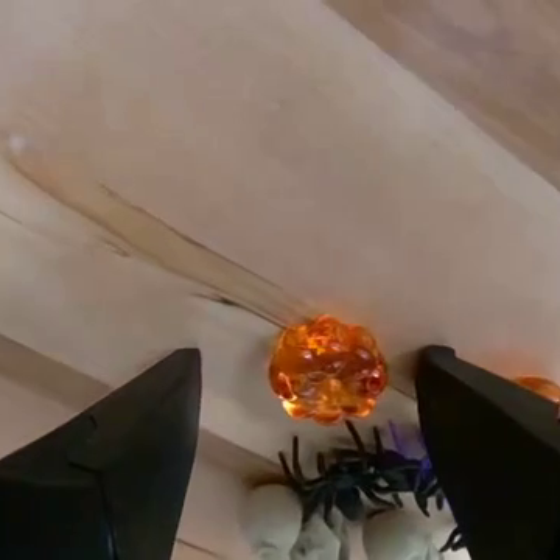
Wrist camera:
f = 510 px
1. how much distance between gripper fingers and the black spider at 339,467
Give it in centimeters.
2.8
2. Distance between end-effector fingertips and the translucent orange pumpkin trinket at 329,369? Give it in centimeters.
1.1
